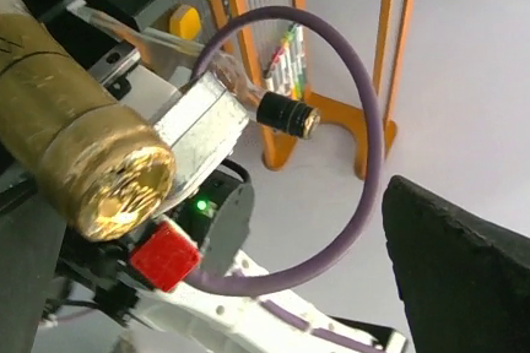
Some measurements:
> Is the gripper to the left of the wine bottle at <92, 162> in the image?
nope
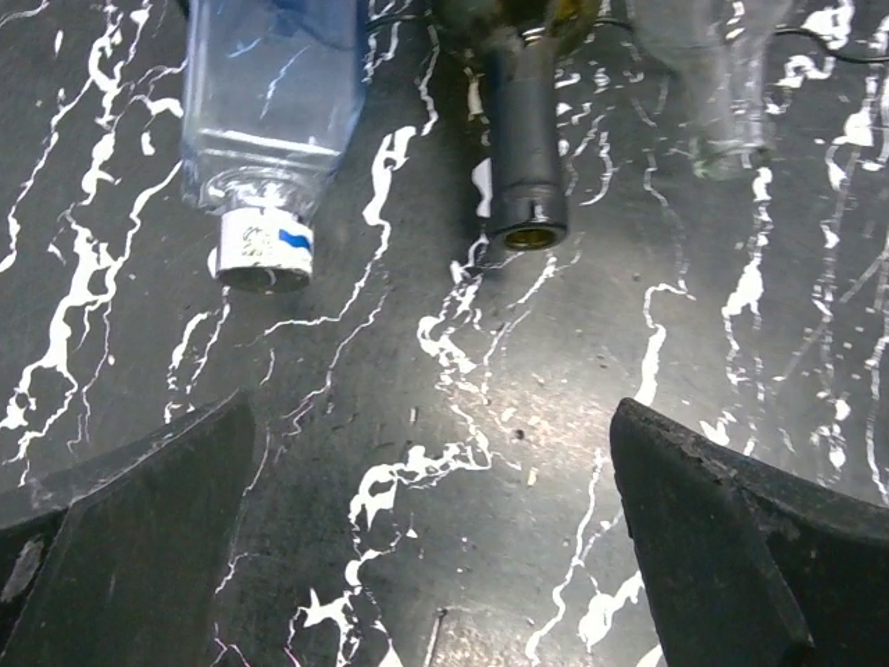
> Is the gripper to the left of the bottle at <274, 49> in the image?
nope
